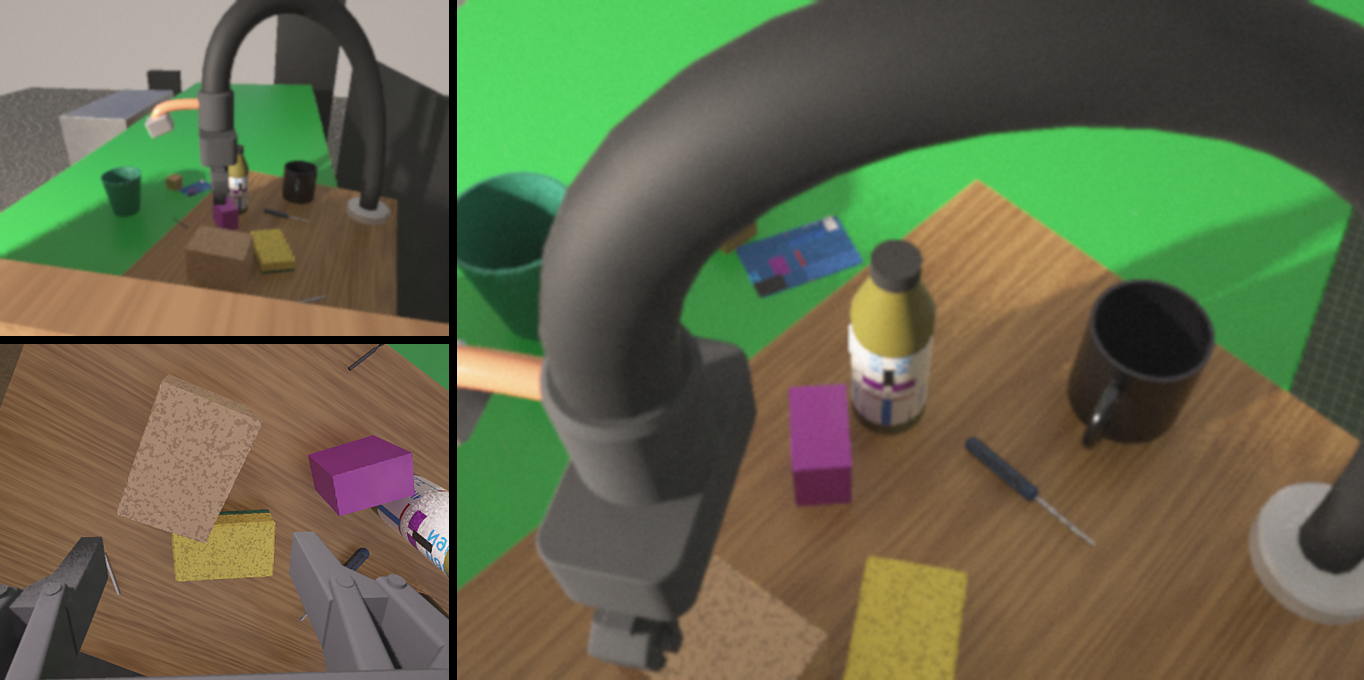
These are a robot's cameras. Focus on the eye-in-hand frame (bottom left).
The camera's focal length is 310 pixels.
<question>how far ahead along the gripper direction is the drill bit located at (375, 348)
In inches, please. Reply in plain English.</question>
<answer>The gripper's remaining advance to be level with the drill bit located at (375, 348) is 6.4 inches.</answer>
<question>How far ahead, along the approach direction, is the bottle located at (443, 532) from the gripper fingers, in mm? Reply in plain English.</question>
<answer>The approach depth from the fingertips to the bottle located at (443, 532) is about 80 millimeters.</answer>
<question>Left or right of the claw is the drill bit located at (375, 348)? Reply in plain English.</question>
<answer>With the gripper as reference, the drill bit located at (375, 348) sits to the right.</answer>
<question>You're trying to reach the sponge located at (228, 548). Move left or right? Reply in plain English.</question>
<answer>The sponge located at (228, 548) is positioned to the gripper's right.</answer>
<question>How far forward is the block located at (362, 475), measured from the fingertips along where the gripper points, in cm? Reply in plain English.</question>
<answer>Projected onto the approach axis, the distance from the fingertips to the block located at (362, 475) comes to 11.3 centimeters.</answer>
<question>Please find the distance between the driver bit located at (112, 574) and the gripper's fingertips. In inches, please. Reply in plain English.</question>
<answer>The separation between the fingertips and the driver bit located at (112, 574) measures 9.1 inches.</answer>
